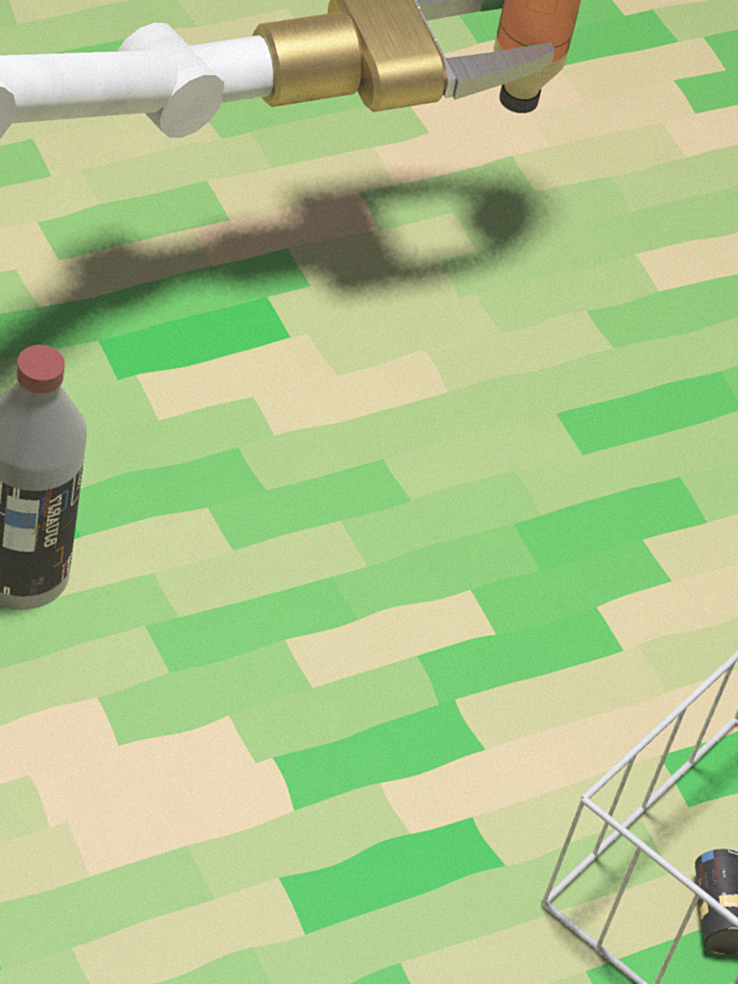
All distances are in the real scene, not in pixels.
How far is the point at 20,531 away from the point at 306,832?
10.79 inches

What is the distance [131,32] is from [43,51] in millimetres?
78

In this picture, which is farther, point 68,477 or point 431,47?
point 431,47

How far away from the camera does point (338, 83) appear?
1.999m

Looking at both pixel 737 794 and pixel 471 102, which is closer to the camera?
pixel 737 794

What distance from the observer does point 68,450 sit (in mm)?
1847

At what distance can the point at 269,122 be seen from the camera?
2306 mm

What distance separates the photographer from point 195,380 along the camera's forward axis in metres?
2.115

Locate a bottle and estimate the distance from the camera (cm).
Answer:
[38, 480], 185.1 cm

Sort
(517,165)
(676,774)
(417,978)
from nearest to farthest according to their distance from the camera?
(417,978), (676,774), (517,165)

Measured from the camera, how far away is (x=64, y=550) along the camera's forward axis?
1.928m

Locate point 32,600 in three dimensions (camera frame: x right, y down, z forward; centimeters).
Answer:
(-23.0, 7.4, 194.9)

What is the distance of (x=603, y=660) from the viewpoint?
6.581 ft

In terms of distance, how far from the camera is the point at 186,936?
1.811m

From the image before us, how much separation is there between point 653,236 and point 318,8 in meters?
0.358

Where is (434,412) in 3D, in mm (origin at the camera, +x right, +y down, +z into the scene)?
(49, -59, 2132)

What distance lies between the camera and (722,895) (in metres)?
1.856

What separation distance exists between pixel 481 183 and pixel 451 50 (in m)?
0.158
